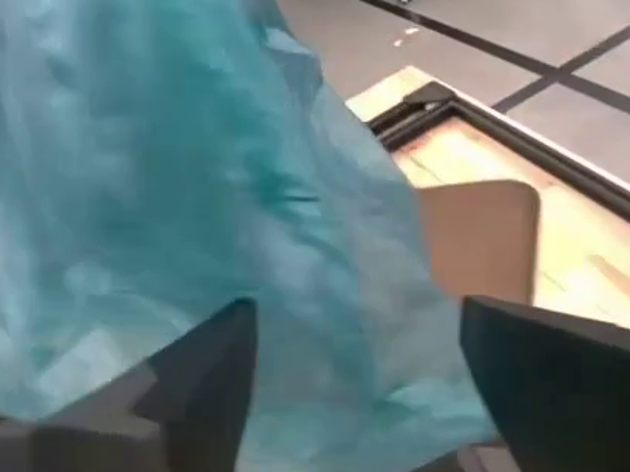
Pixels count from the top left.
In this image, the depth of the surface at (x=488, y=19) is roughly 2427 millimeters.
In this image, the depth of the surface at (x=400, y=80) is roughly 866 millimeters.
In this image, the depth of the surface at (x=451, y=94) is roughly 752 millimeters.
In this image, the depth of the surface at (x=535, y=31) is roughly 2225 millimeters.
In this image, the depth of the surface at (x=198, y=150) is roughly 111 millimeters.
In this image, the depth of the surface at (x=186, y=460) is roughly 70 millimeters.
